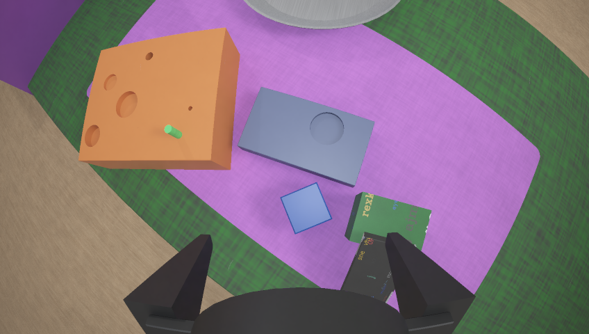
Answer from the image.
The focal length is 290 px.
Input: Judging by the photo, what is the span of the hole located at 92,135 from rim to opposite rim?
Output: 2.6 cm
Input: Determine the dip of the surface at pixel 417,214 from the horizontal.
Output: 0°
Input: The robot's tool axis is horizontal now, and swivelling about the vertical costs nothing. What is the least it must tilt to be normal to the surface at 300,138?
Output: 90°
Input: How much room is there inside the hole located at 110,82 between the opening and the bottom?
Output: 0.4 cm
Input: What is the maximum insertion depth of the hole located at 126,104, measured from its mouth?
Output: 0.8 cm
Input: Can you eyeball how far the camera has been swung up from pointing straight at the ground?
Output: 10°
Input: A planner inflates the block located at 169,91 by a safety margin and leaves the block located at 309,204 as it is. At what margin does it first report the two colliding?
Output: 6.7 cm
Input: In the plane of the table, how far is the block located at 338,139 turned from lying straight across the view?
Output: 20°
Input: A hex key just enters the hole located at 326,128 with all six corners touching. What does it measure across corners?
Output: 3.4 cm
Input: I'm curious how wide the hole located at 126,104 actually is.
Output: 3.0 cm
